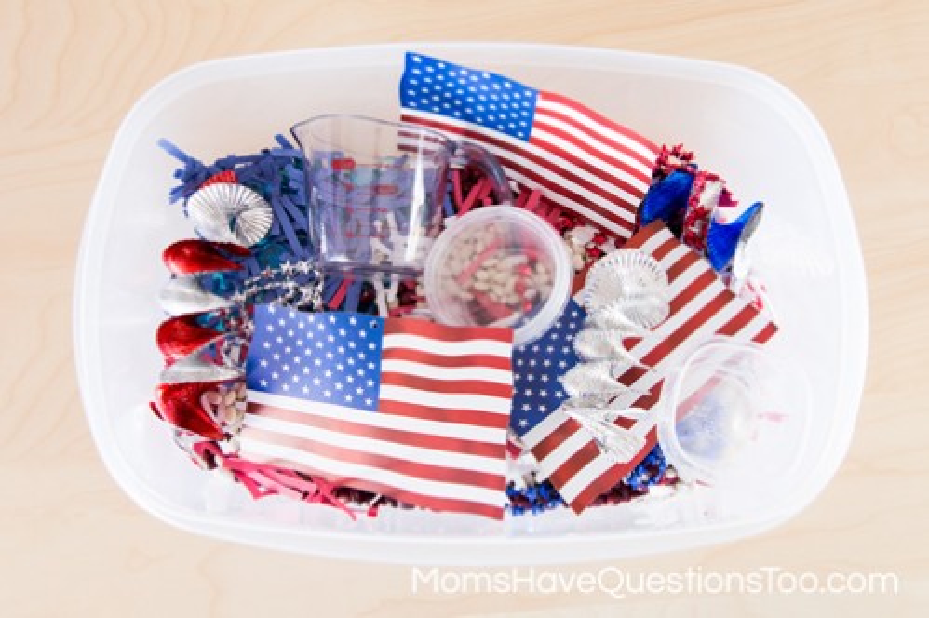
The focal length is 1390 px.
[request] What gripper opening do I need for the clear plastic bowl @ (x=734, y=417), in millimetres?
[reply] Looks like 82 millimetres.
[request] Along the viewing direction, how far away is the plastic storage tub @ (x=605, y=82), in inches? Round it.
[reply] 30 inches, roughly.
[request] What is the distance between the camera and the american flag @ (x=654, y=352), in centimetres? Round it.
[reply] Depth: 76 centimetres.
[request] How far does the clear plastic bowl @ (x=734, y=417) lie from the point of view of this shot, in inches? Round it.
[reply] Close to 29 inches.
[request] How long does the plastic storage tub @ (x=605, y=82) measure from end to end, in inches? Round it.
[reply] It's 17 inches long.
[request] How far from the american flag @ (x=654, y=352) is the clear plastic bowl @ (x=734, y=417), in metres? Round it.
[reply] Looks like 0.05 metres.
